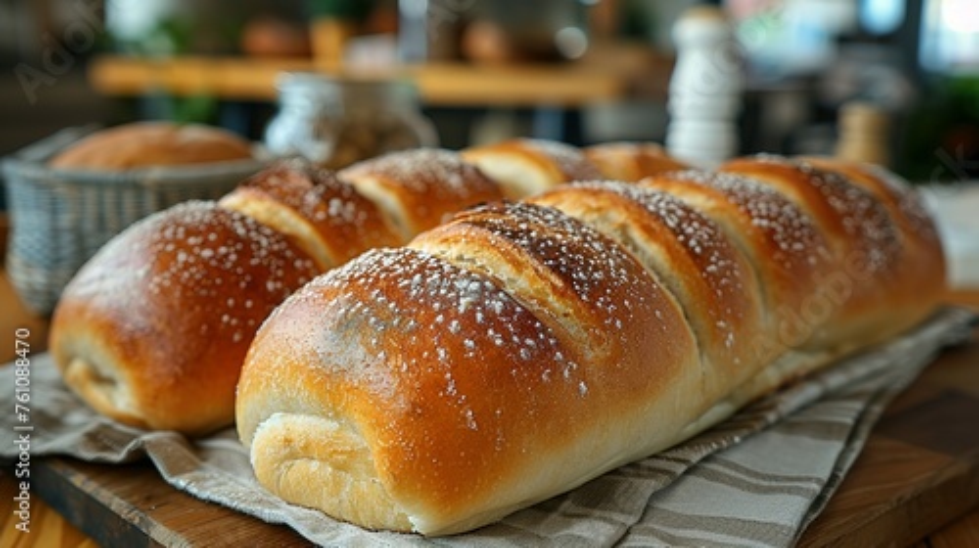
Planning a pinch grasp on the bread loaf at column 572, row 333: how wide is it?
Roughly 0.099 metres
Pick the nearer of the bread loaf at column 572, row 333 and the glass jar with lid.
The bread loaf
